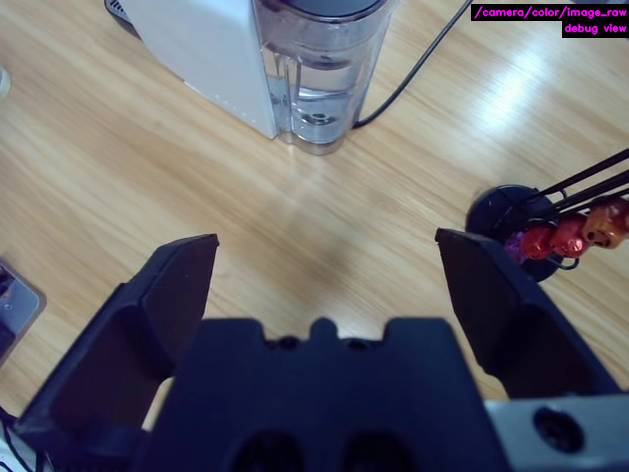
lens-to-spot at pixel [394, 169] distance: 13 inches
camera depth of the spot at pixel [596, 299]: 12 inches
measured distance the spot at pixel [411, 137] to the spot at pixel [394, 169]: 2 inches
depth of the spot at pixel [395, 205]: 13 inches
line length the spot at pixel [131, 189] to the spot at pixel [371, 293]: 11 inches
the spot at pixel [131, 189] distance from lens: 12 inches
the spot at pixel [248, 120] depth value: 13 inches
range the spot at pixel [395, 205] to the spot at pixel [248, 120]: 7 inches
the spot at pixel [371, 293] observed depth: 12 inches
